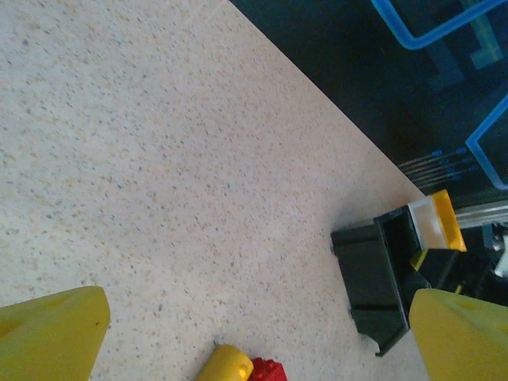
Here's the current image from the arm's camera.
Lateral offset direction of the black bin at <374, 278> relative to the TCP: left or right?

Right

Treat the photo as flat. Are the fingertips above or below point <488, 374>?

Above

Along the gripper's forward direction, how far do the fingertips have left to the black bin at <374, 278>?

23.8 centimeters

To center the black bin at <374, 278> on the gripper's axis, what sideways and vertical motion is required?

Right by 15.0 centimeters; down by 21.0 centimeters

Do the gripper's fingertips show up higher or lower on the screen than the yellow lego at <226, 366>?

Higher

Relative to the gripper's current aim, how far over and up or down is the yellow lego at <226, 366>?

Left by 2.6 centimeters; down by 17.4 centimeters

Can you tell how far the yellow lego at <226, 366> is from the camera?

25.5 centimeters

